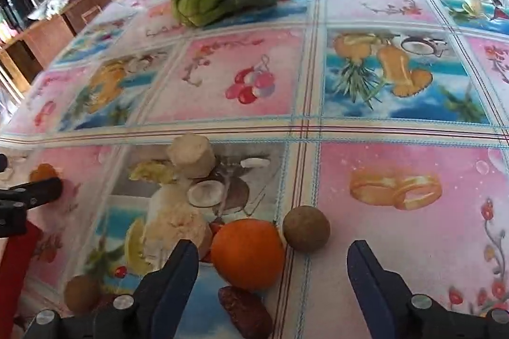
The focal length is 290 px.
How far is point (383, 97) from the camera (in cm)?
18.7
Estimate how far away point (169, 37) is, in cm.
30.6
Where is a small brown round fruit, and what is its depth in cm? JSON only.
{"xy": [305, 227], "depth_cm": 12.8}
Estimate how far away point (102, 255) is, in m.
0.156
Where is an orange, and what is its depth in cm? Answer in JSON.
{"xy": [246, 248], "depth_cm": 11.6}
